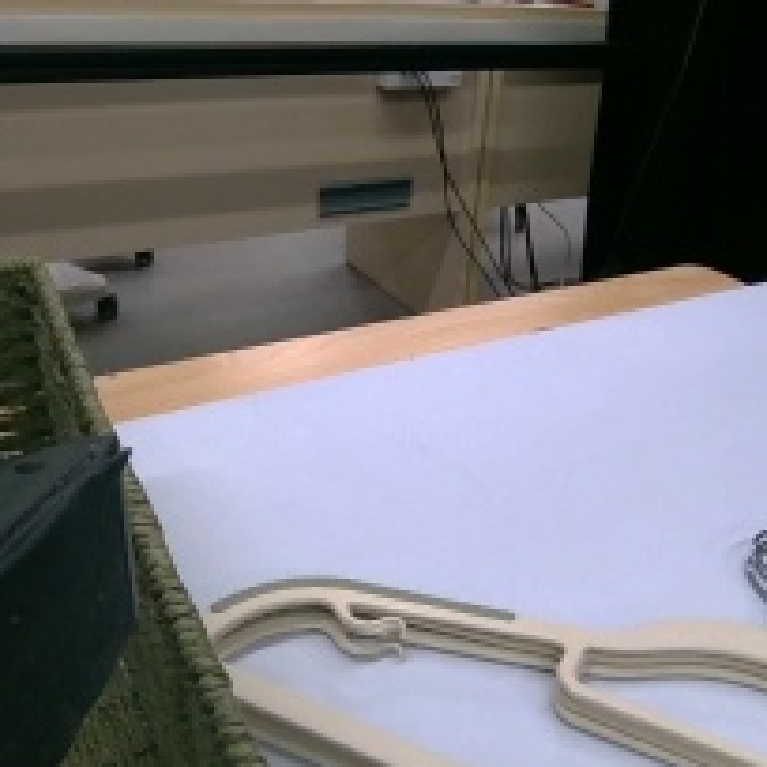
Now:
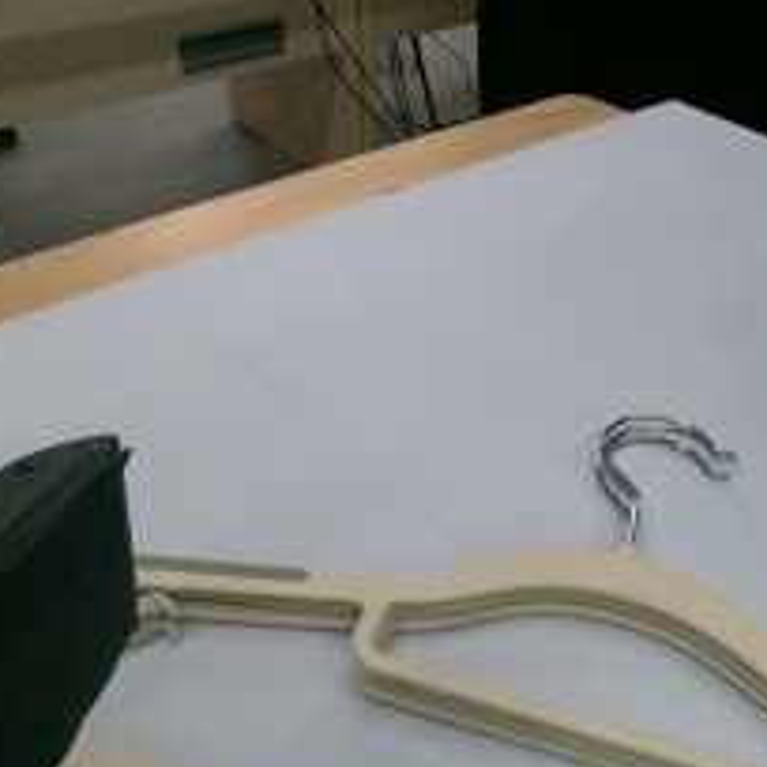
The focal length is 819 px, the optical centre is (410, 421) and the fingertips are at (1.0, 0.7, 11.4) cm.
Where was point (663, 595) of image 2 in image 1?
out of view
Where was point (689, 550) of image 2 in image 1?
out of view
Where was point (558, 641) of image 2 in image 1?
[725, 700]
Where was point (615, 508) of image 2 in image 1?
[766, 603]
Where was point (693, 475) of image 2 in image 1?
out of view
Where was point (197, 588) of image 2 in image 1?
[424, 616]
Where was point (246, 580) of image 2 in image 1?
[465, 615]
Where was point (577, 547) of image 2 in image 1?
[741, 623]
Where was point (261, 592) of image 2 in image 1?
[478, 625]
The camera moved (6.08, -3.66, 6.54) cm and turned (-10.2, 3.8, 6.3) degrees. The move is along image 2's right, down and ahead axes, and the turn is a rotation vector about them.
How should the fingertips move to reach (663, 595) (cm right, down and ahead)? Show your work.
Same point in image 1: out of view, so can't triangulate
Depth ≈ 27.8 cm
Right of the camera = (x − centre x) × depth / focal length = (663 − 410) × 27.8 / 819 = 8.6 cm
Down from the camera = (y − centre y) × depth / focal length = (595 − 421) × 27.8 / 819 = 5.9 cm
From the fingertips = (right, down, depth) − fingertips = (8.6, 5.9, 27.8) − (1.0, 0.7, 11.4) = (7.6, 5.2, 16.4) cm
Would the fingertips close on that exact spot? no
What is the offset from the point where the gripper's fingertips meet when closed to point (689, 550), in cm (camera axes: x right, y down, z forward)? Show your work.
Same point in image 1: out of view, so can't triangulate
Depth ≈ 30.4 cm
Right of the camera = (x − centre x) × depth / focal length = (689 − 410) × 30.4 / 819 = 10.4 cm
Down from the camera = (y − centre y) × depth / focal length = (550 − 421) × 30.4 / 819 = 4.8 cm
From the fingertips = (right, down, depth) − fingertips = (10.4, 4.8, 30.4) − (1.0, 0.7, 11.4) = (9.4, 4.1, 19.0) cm
Would the fingertips close on that exact spot? no
